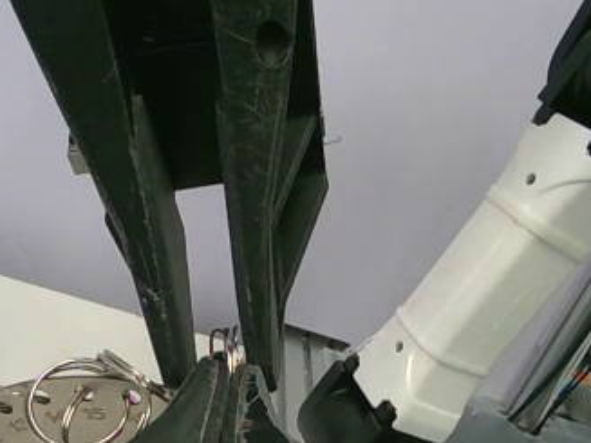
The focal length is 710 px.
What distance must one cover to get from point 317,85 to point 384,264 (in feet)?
1.820

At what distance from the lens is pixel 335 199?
72.0cm

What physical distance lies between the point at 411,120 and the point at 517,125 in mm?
101

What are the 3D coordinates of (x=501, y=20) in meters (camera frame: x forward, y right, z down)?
(0.659, 0.181, -0.176)

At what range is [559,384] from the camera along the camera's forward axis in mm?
750

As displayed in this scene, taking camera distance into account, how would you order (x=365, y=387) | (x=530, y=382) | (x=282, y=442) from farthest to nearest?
(x=530, y=382) → (x=365, y=387) → (x=282, y=442)

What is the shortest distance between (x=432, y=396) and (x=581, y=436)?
0.477 metres

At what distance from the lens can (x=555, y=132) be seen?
1.298 feet

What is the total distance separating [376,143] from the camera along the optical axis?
69.9 cm

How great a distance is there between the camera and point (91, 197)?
0.709m

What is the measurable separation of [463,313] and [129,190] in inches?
10.89

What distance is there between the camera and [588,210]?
1.259ft

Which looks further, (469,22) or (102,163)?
(469,22)

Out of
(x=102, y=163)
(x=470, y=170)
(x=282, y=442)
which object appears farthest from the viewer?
(x=470, y=170)

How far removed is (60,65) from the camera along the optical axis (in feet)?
0.534

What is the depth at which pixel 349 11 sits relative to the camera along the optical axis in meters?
0.652

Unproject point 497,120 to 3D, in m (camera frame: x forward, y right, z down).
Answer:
(0.694, 0.190, -0.094)

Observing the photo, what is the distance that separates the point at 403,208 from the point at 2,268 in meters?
0.422

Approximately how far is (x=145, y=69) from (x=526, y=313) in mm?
301

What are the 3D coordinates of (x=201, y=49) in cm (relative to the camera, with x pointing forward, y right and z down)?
(17.8, -2.3, -4.2)

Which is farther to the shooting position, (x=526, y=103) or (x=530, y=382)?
(x=530, y=382)

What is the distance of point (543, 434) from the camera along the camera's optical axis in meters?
0.770
